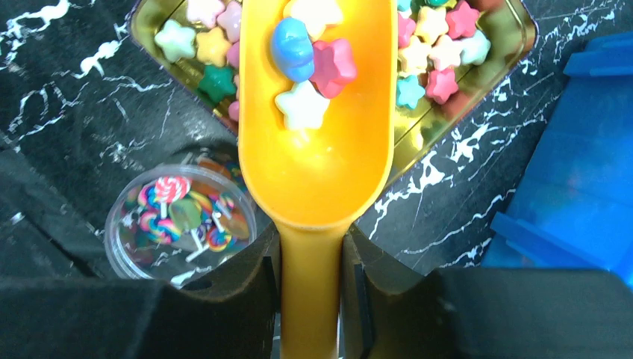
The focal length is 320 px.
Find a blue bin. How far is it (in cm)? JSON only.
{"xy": [563, 227], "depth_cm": 22.7}
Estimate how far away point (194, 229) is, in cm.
21.5
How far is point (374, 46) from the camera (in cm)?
12.4
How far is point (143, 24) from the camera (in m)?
0.17
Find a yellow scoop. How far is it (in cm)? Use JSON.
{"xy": [315, 171], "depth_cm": 13.7}
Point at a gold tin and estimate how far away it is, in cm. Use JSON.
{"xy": [422, 123], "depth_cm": 24.0}
